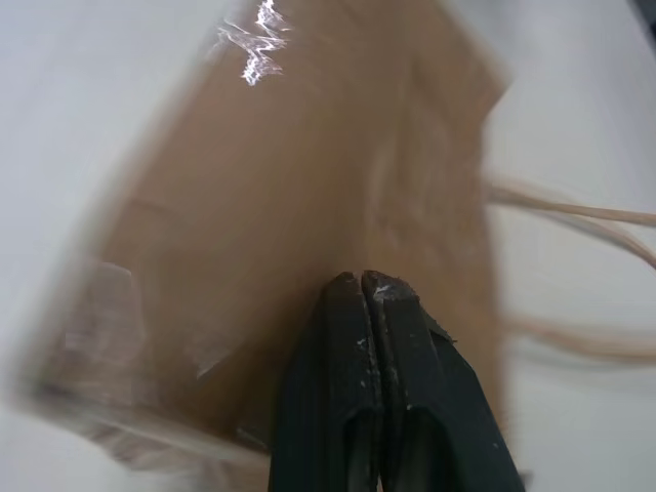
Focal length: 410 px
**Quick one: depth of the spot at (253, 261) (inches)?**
It's about 3.4 inches away.

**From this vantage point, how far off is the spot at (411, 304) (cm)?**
The spot at (411, 304) sits about 7.4 centimeters away.

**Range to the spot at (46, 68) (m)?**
That's 0.153 meters.

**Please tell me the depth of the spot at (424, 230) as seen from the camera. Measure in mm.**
Approximately 127 millimeters.

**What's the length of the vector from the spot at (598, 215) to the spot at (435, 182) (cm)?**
That's roughly 10.2 centimeters.

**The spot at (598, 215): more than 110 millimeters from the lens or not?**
Yes.

